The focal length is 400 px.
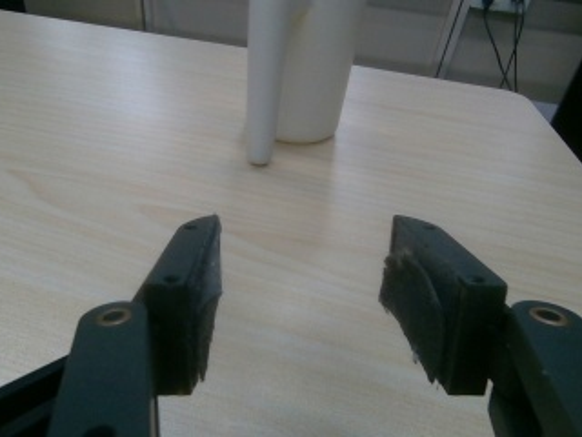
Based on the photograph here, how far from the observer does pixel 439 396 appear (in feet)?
0.469

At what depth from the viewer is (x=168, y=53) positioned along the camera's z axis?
43.0cm

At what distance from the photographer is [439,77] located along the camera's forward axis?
1.494 meters

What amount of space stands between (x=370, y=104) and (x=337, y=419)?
299 millimetres

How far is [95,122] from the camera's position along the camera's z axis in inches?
11.01

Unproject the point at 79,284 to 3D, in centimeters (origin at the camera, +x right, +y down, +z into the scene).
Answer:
(-8.9, 2.8, 16.1)

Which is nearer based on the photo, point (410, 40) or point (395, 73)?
point (395, 73)

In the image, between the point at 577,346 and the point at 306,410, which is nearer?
the point at 577,346

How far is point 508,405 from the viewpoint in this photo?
0.069 m

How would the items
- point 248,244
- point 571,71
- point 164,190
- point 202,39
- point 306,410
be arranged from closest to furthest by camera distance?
point 306,410
point 248,244
point 164,190
point 571,71
point 202,39

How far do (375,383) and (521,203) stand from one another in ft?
0.576

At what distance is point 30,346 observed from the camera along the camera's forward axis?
136 mm

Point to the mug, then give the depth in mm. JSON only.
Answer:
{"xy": [297, 70], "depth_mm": 248}

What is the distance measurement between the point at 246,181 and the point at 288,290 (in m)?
0.089

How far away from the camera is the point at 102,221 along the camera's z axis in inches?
7.70

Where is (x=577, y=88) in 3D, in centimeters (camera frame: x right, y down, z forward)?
(77.8, -35.5, 111.5)

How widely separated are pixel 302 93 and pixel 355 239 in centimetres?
10.8

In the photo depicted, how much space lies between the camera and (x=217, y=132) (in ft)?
0.948
